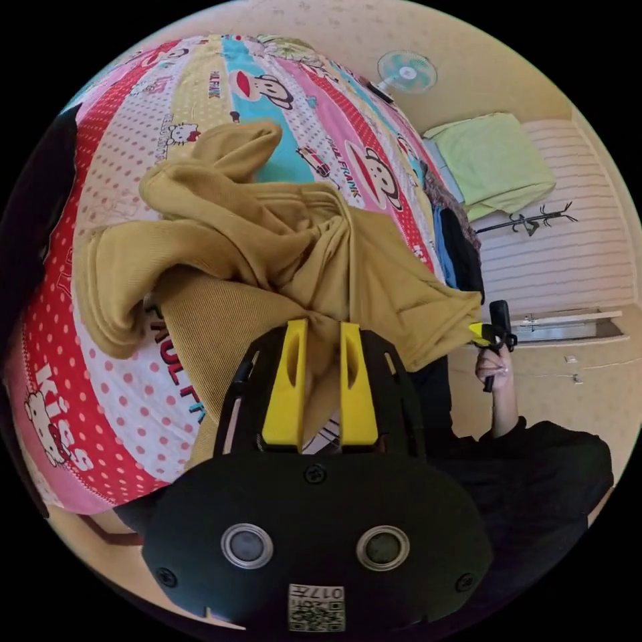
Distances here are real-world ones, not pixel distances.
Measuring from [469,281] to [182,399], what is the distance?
0.634 meters

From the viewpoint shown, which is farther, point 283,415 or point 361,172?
point 361,172

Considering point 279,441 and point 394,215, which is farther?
point 394,215

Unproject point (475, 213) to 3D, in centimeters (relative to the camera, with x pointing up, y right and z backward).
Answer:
(103.5, 137.6, -118.0)

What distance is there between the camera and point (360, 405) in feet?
0.238

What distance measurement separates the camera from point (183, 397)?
0.114 meters

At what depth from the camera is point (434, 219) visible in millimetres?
468

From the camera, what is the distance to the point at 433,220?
1.536 feet

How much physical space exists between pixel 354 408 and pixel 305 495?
39 mm

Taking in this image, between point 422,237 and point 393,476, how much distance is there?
0.484 meters

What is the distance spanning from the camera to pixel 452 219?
0.450 metres

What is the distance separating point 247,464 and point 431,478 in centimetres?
5.8

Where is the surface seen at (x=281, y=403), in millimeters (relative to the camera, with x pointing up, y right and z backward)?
(-31, -17, -73)

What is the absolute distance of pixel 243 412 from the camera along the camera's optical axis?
68 mm

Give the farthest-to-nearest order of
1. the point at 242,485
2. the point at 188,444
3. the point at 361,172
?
the point at 361,172 → the point at 188,444 → the point at 242,485

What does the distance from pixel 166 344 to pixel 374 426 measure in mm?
144

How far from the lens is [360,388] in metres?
0.080

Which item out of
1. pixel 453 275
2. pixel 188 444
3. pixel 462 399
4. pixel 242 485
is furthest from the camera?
pixel 462 399

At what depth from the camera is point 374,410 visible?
0.071 metres

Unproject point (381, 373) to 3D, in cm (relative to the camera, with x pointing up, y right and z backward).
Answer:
(-2.2, 2.8, -8.7)

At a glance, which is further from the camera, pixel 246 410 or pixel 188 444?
pixel 188 444

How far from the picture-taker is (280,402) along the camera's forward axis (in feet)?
0.240

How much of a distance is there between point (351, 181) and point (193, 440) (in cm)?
40.8
